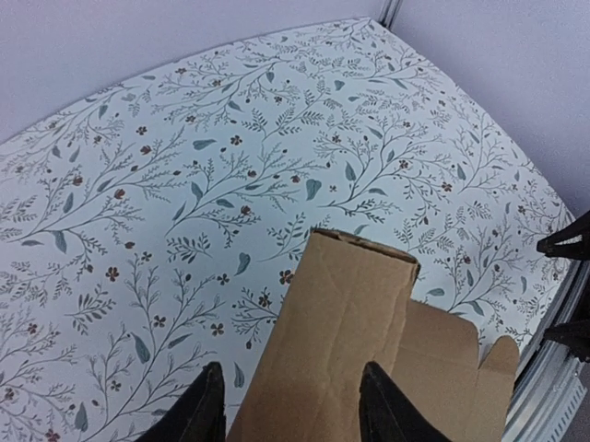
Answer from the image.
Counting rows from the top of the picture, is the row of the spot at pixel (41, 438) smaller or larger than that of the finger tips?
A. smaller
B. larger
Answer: B
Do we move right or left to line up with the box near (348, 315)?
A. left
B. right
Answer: B
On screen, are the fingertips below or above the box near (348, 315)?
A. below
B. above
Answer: A
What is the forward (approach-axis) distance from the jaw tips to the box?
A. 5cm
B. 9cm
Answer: A
